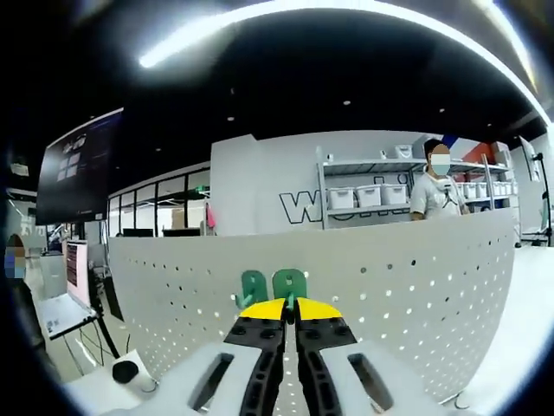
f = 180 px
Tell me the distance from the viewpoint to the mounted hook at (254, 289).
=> 16.4 cm
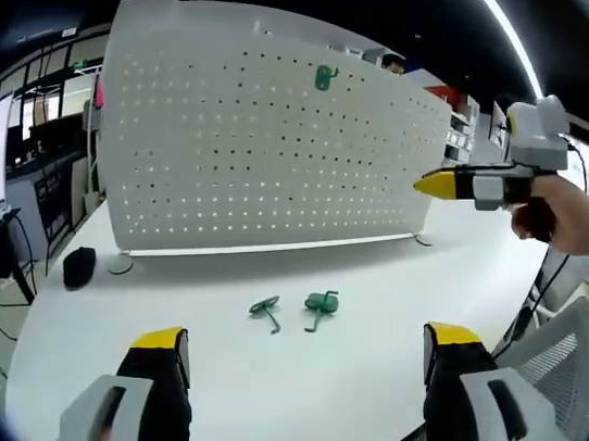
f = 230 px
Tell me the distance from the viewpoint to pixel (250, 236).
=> 40.6 cm
